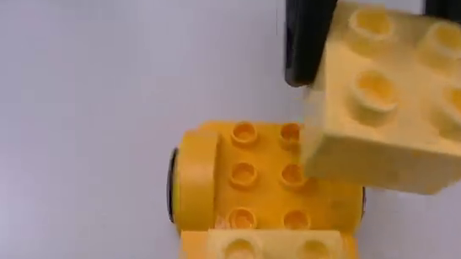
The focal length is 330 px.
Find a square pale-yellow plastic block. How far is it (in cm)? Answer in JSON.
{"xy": [395, 112], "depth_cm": 6.1}
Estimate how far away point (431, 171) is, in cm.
6.4
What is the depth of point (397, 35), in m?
0.070
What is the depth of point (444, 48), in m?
0.066
